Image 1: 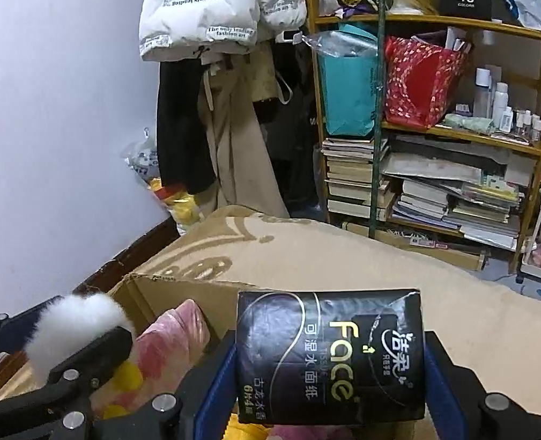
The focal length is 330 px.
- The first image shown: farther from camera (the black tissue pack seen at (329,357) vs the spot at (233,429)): the spot at (233,429)
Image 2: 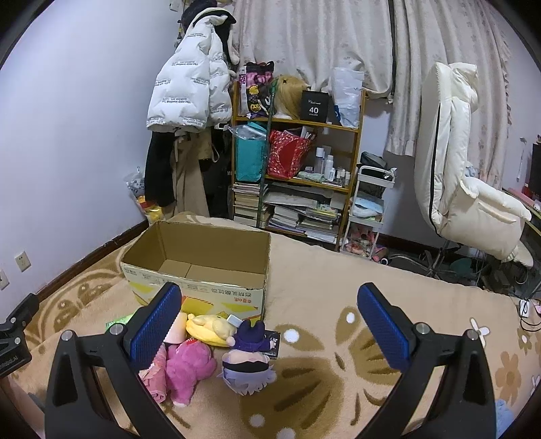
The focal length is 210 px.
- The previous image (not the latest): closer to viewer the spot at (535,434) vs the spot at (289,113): the spot at (535,434)
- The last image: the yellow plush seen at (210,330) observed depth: 24.4 cm
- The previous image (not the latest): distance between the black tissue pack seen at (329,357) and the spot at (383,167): 93.8 cm
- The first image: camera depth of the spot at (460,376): 7.3 cm
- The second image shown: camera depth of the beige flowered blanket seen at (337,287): 43.0 cm
